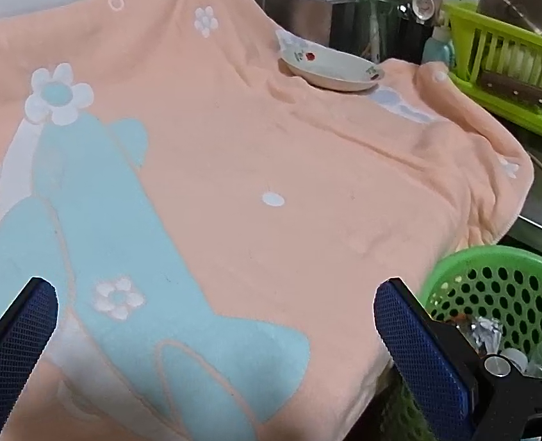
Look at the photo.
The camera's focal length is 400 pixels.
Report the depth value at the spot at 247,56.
56.8 cm.
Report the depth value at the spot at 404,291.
10.6 cm.
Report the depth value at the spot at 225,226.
33.7 cm.
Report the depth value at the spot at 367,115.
53.7 cm.
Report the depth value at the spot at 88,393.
20.5 cm.
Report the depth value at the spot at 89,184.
36.1 cm.
